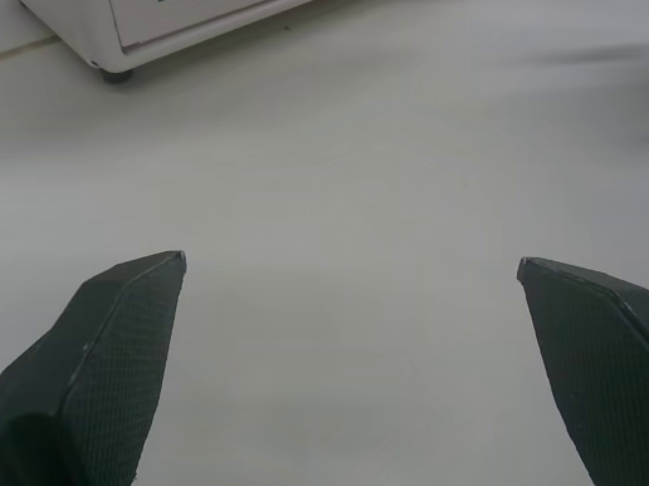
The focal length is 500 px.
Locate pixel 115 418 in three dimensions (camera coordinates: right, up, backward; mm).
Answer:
(-29, -24, -68)

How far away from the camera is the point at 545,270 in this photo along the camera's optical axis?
0.304 ft

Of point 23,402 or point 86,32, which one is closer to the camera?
point 23,402

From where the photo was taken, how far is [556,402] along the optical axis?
8.6cm

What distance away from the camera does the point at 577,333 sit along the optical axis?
0.081m

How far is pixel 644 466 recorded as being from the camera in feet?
0.215

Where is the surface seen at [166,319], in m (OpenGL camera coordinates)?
(-0.029, -0.014, -0.090)

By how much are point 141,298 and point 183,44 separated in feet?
0.751

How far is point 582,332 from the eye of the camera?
7.9cm

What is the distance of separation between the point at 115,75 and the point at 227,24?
0.225ft

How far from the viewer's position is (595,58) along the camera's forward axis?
0.290 metres

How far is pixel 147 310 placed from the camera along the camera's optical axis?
8.0 centimetres

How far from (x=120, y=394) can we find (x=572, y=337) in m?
0.071

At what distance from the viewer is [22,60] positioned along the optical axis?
0.943ft

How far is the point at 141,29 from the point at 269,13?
0.079m

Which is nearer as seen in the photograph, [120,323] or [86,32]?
[120,323]

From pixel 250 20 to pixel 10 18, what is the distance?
16.9 centimetres

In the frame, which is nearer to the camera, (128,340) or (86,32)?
(128,340)

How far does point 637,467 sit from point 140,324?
7.4 centimetres

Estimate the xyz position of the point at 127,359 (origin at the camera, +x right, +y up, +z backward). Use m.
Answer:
(-0.029, -0.017, -0.072)

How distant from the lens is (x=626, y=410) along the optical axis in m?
0.069
